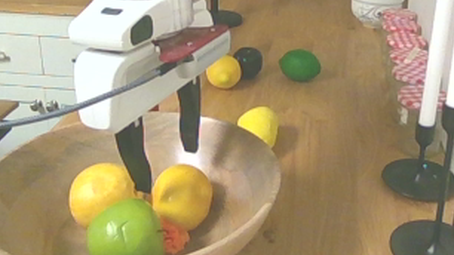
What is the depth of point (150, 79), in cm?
57.7
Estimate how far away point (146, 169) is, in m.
0.601
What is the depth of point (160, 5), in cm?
54.5
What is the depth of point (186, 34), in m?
0.625
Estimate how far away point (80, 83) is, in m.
0.526
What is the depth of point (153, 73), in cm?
58.0
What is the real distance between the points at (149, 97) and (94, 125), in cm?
6.4
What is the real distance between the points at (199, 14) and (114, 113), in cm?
15.9
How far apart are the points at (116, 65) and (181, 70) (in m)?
0.114
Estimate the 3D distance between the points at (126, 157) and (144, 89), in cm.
8.0
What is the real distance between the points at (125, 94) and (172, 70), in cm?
7.5
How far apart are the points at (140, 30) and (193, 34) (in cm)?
11.6
